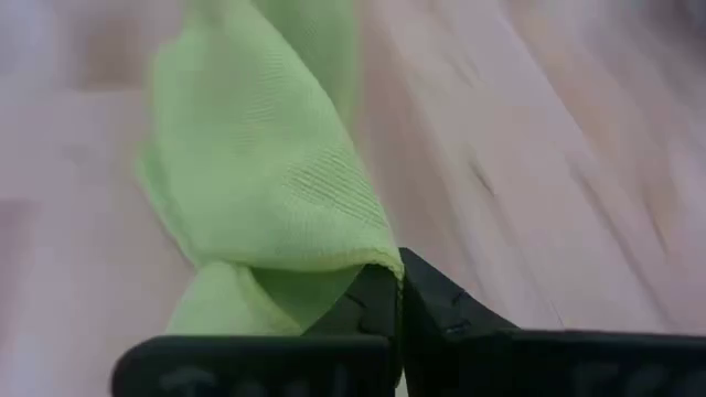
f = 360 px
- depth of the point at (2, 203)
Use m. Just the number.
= 0.189
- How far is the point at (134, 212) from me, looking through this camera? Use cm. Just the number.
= 18.7
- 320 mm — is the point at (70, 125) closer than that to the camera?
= yep
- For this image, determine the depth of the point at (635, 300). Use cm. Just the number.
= 16.9
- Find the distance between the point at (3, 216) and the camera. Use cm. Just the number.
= 18.5
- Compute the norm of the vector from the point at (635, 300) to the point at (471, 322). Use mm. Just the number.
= 158
